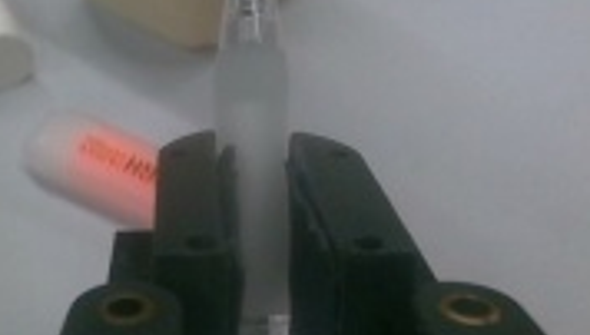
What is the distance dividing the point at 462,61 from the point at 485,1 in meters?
0.038

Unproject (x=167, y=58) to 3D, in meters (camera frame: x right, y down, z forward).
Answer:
(-0.050, -0.043, 0.278)

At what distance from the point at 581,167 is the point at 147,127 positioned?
0.492 ft

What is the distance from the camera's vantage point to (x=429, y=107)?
0.891ft

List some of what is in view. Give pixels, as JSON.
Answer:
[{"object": "clear pen", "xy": [250, 64]}]

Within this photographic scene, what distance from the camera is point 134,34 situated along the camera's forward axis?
284mm

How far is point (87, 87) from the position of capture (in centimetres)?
26.6

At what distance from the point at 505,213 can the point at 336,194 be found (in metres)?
0.172

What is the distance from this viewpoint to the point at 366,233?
0.078 m

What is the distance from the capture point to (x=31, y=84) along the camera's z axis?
26.6 cm

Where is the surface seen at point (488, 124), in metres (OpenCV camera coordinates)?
(0.068, -0.016, 0.269)

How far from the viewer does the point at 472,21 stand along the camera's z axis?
30.1 centimetres

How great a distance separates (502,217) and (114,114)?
138mm

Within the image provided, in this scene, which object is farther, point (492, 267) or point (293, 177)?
point (492, 267)

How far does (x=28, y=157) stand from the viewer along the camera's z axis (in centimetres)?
24.1

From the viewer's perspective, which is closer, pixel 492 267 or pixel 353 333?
pixel 353 333

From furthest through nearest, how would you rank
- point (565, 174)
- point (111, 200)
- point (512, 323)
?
point (565, 174), point (111, 200), point (512, 323)

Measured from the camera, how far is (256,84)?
10.4 centimetres
